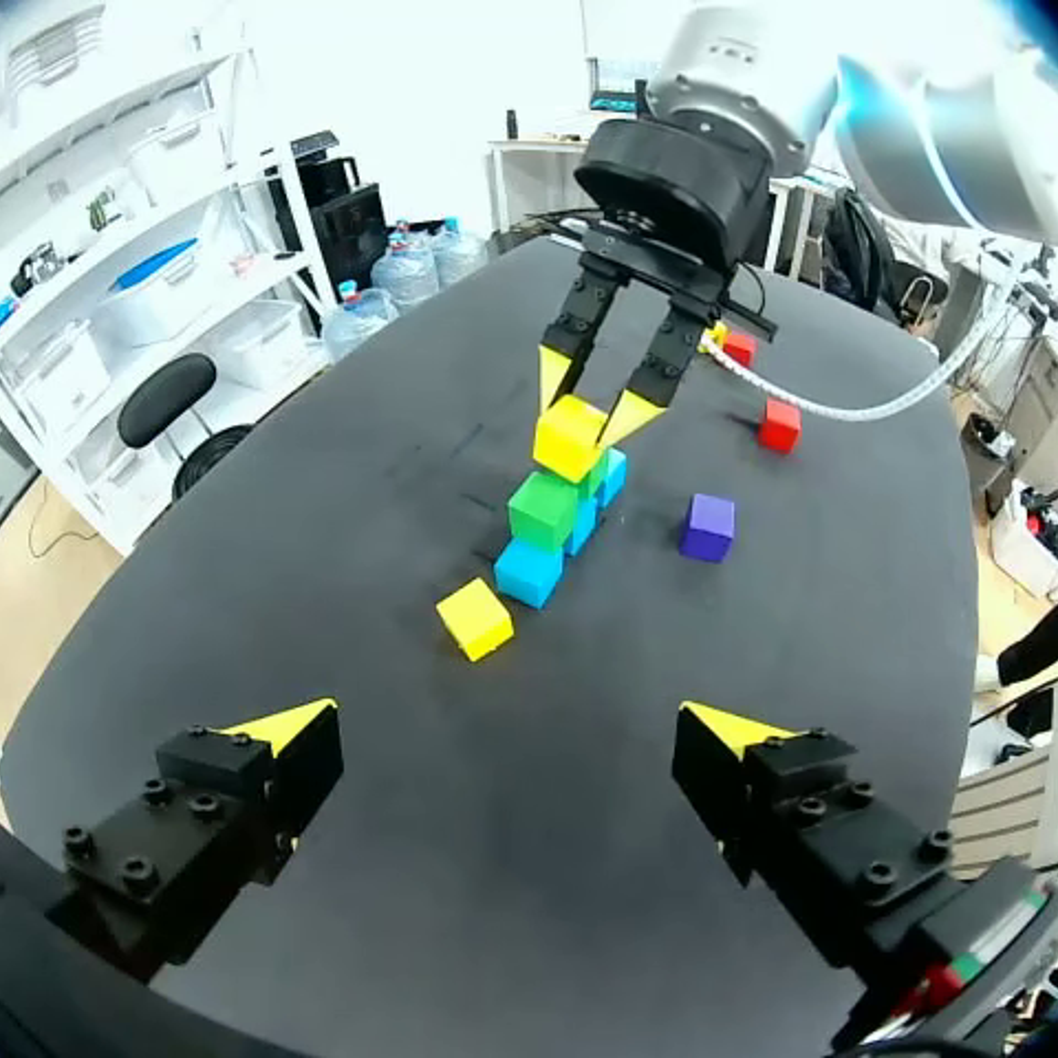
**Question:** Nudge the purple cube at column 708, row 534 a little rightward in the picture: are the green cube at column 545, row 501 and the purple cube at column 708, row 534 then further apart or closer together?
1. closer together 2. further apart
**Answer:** 2. further apart

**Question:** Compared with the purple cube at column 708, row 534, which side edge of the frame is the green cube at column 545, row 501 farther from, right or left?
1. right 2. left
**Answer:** 1. right

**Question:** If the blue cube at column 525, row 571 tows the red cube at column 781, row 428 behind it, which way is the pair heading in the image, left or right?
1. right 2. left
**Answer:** 2. left

